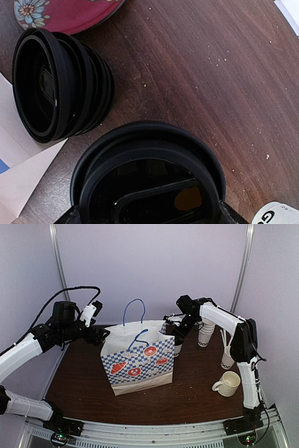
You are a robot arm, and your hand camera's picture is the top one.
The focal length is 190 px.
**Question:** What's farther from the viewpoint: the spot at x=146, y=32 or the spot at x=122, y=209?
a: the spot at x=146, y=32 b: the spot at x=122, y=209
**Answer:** a

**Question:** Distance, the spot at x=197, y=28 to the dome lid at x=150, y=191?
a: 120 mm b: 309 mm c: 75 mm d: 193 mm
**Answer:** d

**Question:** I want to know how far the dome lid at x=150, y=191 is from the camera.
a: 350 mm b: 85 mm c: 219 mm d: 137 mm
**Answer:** b

